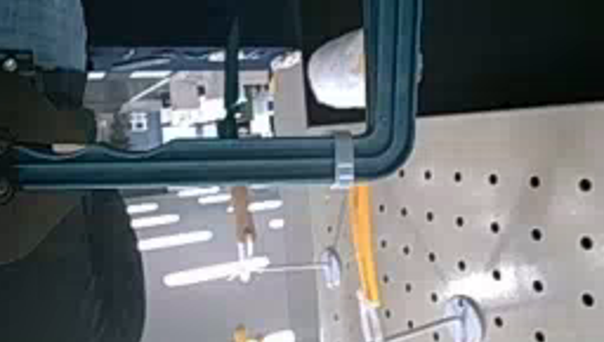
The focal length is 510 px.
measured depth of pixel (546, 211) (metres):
0.271
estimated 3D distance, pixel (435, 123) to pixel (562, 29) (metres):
0.097
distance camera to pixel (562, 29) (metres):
0.271
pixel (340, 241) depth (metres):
0.471
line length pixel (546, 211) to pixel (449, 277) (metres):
0.093
